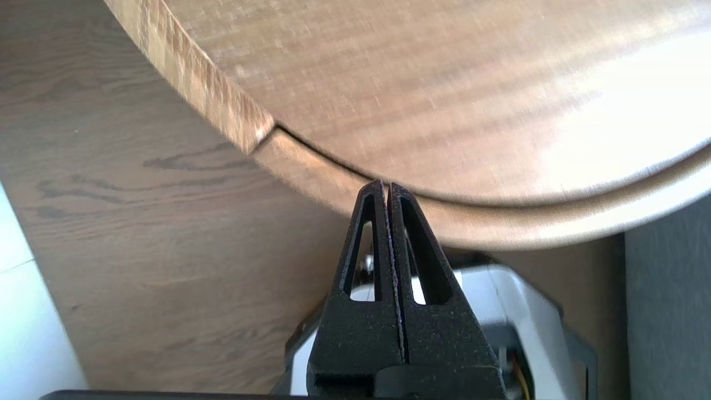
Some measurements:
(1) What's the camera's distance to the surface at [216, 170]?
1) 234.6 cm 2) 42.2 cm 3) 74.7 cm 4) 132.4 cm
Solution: 3
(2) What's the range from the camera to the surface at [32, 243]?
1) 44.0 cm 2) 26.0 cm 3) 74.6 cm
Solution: 3
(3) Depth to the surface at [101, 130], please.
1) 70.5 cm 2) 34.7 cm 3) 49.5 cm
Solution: 1
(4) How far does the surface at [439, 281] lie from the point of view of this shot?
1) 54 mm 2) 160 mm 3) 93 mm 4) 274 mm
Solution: 3
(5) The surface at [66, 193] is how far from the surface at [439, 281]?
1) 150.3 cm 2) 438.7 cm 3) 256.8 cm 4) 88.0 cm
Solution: 4
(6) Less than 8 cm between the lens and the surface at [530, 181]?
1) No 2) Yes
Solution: 1
